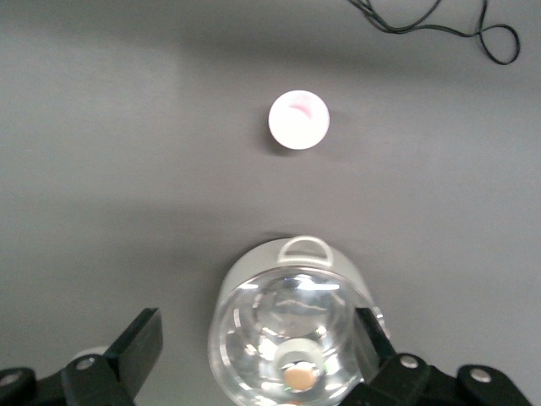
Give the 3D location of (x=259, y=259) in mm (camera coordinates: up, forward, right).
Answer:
(-81, 481, -20)

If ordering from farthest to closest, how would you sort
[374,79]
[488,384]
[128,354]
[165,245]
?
[165,245]
[374,79]
[128,354]
[488,384]

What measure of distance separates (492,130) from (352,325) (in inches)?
15.26

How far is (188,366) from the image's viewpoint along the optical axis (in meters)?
0.606

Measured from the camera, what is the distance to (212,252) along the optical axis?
56.0 cm

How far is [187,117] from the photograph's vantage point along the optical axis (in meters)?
0.514

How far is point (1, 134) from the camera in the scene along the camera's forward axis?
0.516m

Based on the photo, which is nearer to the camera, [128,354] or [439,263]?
[128,354]

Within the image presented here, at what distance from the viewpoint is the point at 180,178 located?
0.533 metres

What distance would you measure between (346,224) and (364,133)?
6.02 inches

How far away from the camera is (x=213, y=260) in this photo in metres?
0.562

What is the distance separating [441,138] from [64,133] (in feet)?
1.984

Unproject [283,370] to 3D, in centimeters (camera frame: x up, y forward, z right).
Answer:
(-20.4, 40.0, 1.3)

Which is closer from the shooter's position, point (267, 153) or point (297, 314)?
point (267, 153)

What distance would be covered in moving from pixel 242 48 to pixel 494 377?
0.507m

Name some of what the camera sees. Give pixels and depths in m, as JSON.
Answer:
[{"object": "cup", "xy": [297, 119], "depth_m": 0.511}]

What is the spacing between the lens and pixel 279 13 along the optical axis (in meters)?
0.488

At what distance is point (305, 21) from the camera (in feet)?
1.611
